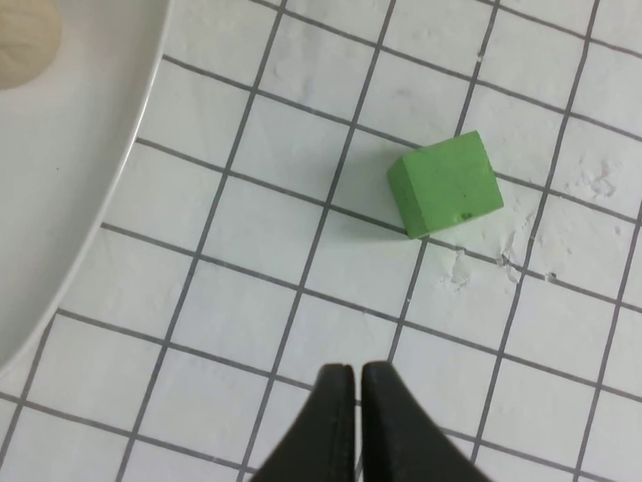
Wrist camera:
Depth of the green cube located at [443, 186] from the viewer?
The green cube located at [443, 186] appears at a camera distance of 25 centimetres.
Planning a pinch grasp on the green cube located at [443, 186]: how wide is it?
To grasp the green cube located at [443, 186], the gripper must open about 4 centimetres.
